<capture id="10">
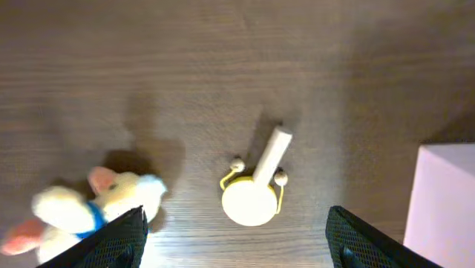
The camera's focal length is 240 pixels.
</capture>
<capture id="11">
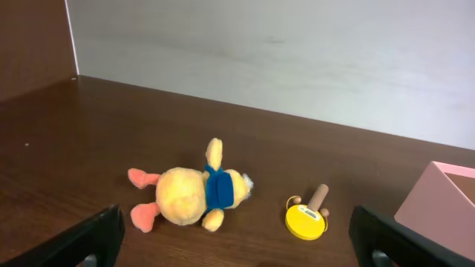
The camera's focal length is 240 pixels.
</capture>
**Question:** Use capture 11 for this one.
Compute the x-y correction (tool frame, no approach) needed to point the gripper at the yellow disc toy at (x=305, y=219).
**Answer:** 0.089m to the right, 0.167m down

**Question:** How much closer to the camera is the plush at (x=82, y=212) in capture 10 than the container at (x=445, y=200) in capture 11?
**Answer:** 0.093m

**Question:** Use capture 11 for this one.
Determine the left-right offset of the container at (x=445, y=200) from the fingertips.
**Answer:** 0.241m to the right

